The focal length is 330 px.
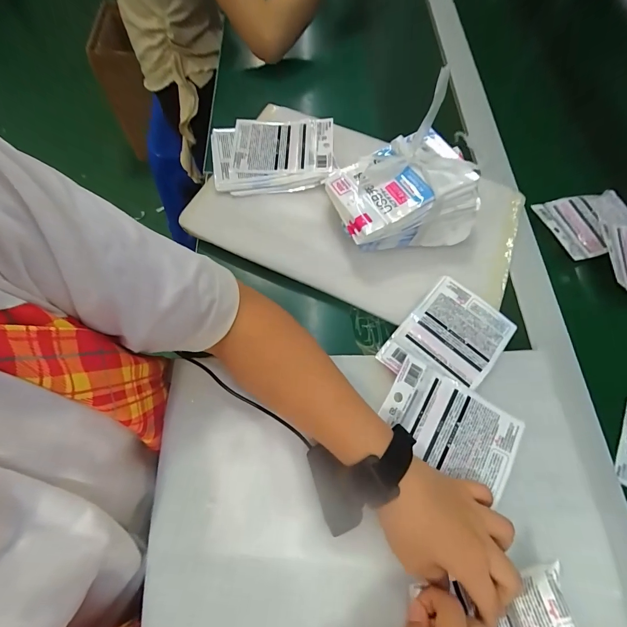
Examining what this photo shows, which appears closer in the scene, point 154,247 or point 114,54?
point 154,247

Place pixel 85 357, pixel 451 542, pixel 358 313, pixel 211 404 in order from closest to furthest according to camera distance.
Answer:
pixel 85 357, pixel 451 542, pixel 211 404, pixel 358 313

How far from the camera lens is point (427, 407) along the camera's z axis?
33.8 cm

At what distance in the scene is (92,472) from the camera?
22.3 cm

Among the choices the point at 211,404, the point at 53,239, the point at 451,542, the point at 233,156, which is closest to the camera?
the point at 53,239

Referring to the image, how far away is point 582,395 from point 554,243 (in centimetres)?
21.9

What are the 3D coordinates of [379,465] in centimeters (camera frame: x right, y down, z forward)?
(5.0, 11.7, 25.4)

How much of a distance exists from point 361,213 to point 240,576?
36.8 centimetres

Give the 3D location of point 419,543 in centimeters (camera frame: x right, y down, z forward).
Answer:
(8.1, 17.4, 25.1)

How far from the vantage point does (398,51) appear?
0.573 metres

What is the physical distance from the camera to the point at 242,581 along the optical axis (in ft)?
0.928

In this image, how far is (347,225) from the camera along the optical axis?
0.385m

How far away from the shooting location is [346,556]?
0.938ft

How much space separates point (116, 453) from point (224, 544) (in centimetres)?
12.7

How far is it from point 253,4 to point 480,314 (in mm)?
539

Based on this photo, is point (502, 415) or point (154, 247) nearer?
point (154, 247)

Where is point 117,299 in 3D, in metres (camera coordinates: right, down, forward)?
(-0.132, -0.010, 0.223)

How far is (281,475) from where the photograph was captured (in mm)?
310

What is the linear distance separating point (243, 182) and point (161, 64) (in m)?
0.432

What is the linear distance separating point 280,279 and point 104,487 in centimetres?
25.6

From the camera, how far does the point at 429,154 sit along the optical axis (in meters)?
0.388

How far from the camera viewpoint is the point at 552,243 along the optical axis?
0.459 metres

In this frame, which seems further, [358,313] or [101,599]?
[358,313]
